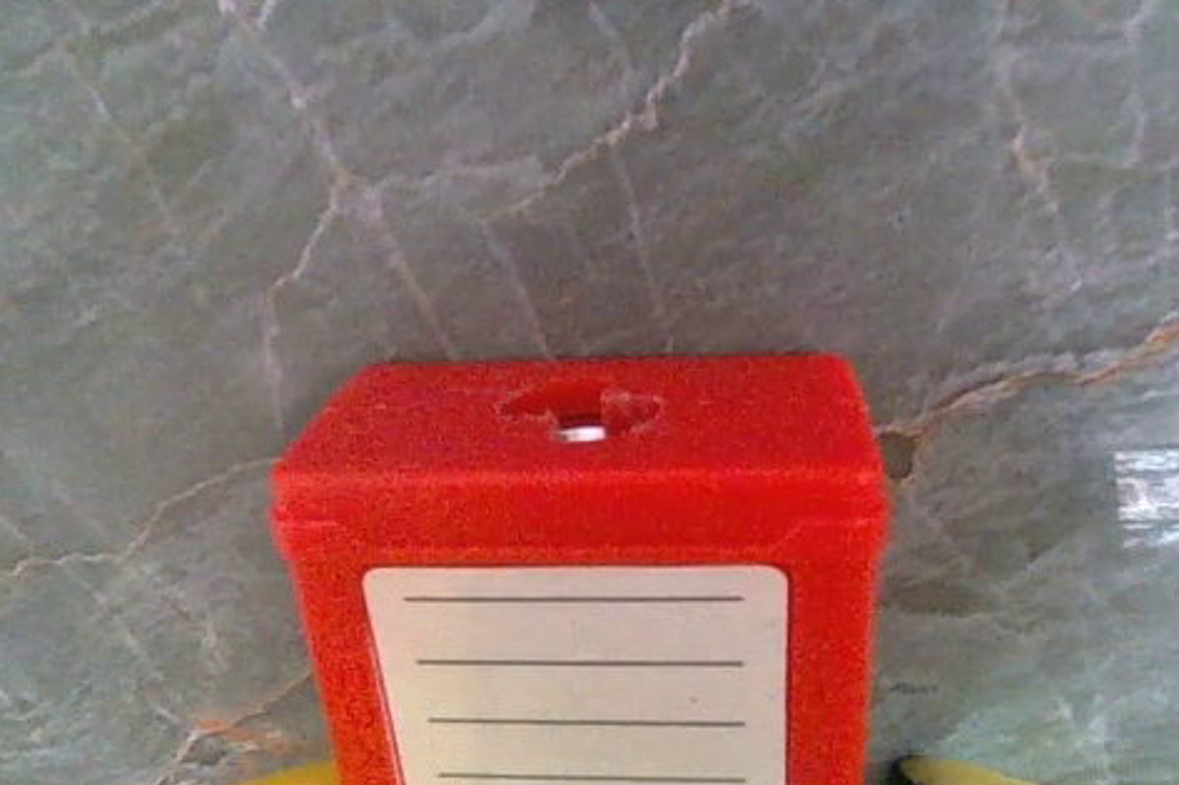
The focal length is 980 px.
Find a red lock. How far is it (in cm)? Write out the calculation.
Location: (584, 579)
Edges: (317, 671), (868, 671)
Apparent size = 868 - 317 = 551 px
Real size ≈ 3.8 cm
Distance = focal length × real size / apparent size = 980 × 3.8 / 551 = 6.8 cm
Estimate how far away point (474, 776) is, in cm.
7.1
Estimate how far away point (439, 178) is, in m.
0.072
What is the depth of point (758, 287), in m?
0.073
